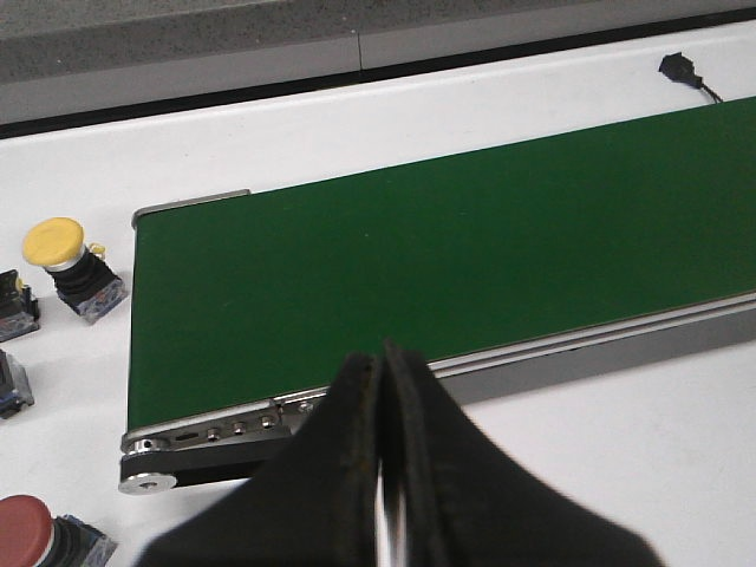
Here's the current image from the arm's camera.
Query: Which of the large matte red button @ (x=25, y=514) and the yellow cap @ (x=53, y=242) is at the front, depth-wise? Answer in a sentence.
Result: Between the large matte red button @ (x=25, y=514) and the yellow cap @ (x=53, y=242), the lens is nearest to the large matte red button.
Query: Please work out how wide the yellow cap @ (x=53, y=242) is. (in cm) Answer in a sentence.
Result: The yellow cap @ (x=53, y=242) measures 3.6 centimeters across.
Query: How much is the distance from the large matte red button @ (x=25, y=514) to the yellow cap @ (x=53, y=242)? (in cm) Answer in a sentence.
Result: The distance separating the large matte red button @ (x=25, y=514) and the yellow cap @ (x=53, y=242) is roughly 16.7 centimeters.
